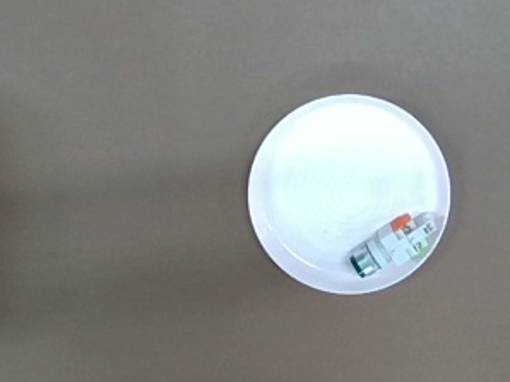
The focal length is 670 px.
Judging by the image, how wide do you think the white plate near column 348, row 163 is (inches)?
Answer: Approximately 7.2 in
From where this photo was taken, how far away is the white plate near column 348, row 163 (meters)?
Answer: Approximately 0.613 m
